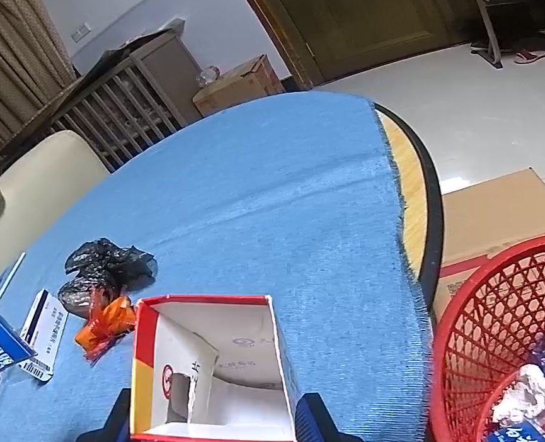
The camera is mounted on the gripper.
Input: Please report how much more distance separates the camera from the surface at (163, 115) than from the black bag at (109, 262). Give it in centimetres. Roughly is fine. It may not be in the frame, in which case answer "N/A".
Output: 178
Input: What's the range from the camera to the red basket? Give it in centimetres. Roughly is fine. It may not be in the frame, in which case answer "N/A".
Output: 27
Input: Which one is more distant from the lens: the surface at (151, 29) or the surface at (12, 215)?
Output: surface at (151, 29)
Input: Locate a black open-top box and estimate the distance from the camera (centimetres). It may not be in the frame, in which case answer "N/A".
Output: N/A
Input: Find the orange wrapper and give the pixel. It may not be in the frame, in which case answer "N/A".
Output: (109, 325)
